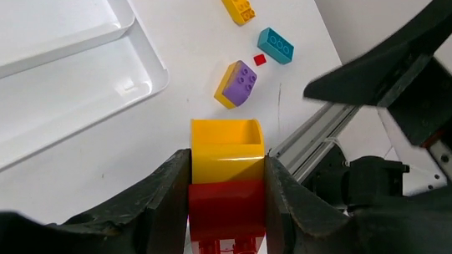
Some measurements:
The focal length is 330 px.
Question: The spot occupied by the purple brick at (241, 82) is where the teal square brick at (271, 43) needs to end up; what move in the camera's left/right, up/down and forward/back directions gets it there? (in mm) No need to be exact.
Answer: 48 mm to the left / 75 mm down / 83 mm back.

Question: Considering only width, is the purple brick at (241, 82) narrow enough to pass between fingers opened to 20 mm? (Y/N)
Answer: N.

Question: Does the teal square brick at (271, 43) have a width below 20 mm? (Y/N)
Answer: N.

